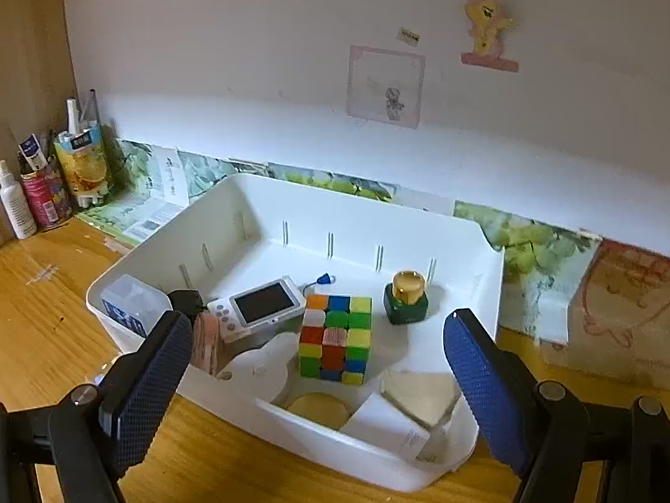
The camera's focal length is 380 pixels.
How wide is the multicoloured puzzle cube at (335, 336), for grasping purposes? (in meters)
~0.053 m.
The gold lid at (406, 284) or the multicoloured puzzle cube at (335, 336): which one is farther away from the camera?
The gold lid.
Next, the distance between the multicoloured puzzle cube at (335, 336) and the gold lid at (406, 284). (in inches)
~3.9 in.
